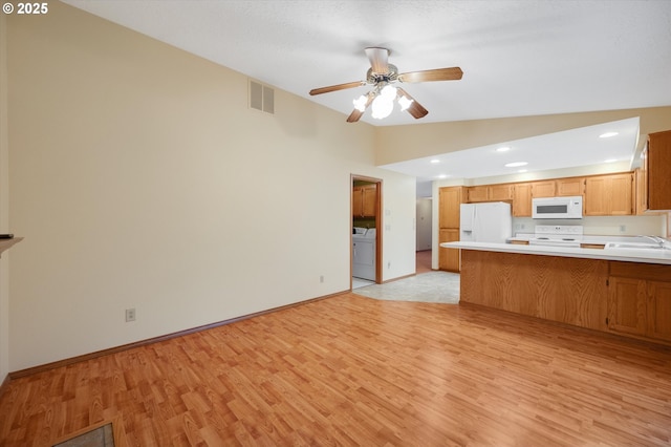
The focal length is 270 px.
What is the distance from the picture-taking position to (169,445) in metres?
1.47

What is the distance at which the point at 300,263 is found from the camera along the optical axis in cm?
395

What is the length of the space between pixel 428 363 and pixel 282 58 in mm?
3240

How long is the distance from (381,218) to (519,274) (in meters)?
2.39

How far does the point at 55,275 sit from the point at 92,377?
89 centimetres

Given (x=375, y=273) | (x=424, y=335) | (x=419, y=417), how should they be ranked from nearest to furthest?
(x=419, y=417) → (x=424, y=335) → (x=375, y=273)

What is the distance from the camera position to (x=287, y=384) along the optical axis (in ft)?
6.64

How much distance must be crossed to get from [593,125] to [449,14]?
228 centimetres

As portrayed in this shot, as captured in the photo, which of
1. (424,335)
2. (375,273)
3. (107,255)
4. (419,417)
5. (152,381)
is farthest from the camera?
(375,273)

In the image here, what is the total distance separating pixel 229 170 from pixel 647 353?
15.5 ft

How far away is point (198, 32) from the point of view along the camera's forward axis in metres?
2.45

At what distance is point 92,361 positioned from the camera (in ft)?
7.64

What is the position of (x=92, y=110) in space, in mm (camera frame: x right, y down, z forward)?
(-2151, -999, 2359)

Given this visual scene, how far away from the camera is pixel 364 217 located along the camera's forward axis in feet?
20.0

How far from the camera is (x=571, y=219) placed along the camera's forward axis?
5406 mm

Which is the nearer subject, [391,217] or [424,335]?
[424,335]

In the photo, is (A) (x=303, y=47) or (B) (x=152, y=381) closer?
(B) (x=152, y=381)

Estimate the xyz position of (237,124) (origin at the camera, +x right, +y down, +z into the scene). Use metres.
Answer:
(-1.19, -1.20, 3.24)

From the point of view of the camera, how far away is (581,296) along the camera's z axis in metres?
3.08

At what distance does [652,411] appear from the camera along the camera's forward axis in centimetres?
174

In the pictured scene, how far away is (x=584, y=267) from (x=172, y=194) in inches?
182

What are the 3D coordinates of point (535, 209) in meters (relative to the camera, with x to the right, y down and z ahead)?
(4.18, -0.30, 5.57)

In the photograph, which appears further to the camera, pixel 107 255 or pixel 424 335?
pixel 424 335
